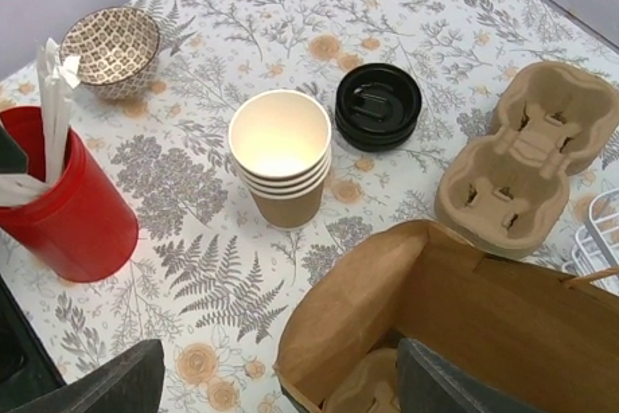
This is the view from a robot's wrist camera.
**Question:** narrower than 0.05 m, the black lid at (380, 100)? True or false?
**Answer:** False

